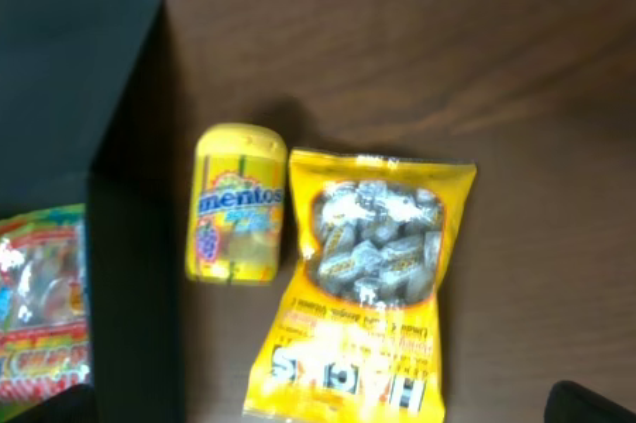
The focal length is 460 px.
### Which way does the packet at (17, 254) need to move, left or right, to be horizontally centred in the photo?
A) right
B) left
A

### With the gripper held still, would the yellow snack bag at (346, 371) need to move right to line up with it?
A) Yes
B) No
B

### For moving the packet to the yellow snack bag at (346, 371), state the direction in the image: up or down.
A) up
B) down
B

